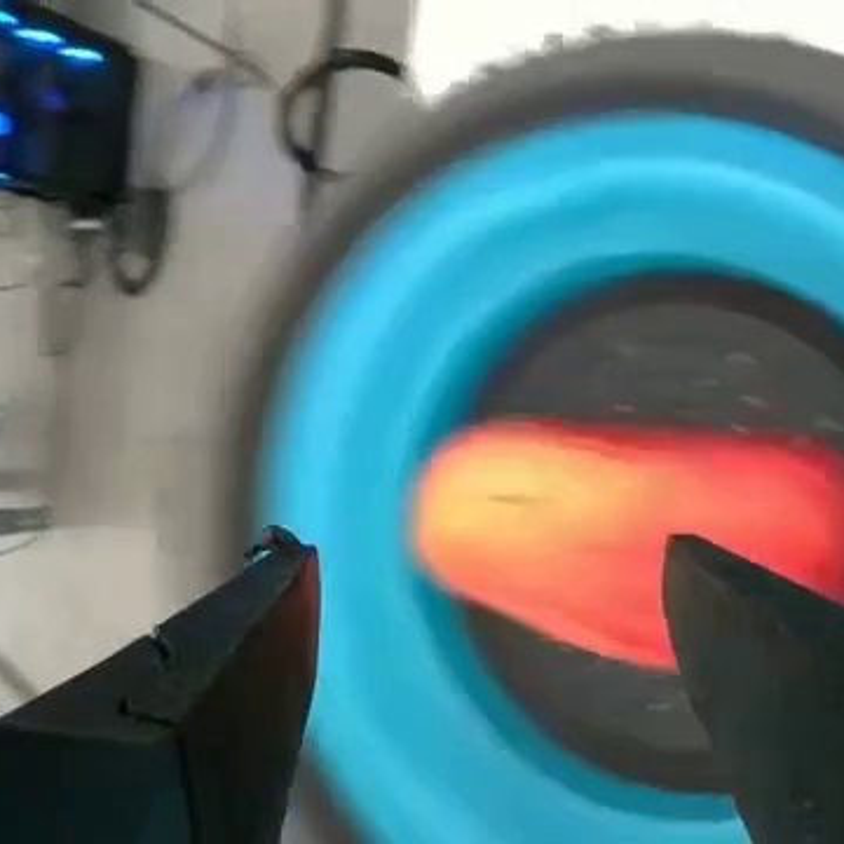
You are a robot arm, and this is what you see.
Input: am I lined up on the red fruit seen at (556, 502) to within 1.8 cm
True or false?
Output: False
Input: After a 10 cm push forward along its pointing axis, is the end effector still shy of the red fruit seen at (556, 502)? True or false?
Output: False
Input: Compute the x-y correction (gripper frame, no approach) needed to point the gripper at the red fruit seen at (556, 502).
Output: 2.2 cm to the right, then 2.1 cm down
